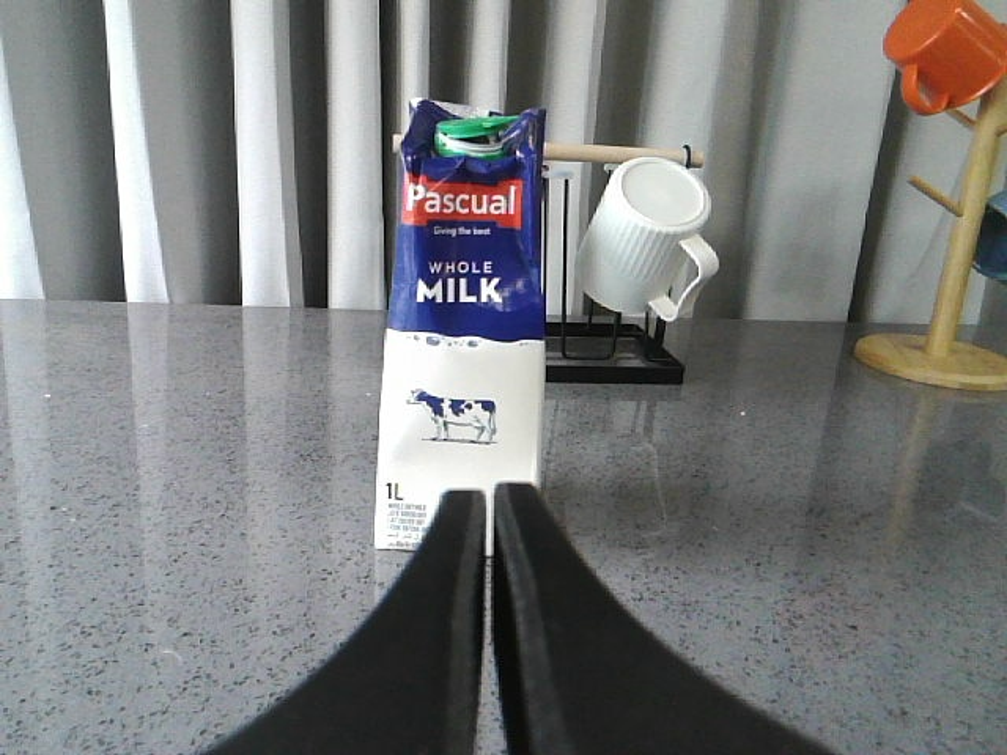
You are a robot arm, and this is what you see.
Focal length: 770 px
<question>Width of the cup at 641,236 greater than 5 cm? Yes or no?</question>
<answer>yes</answer>
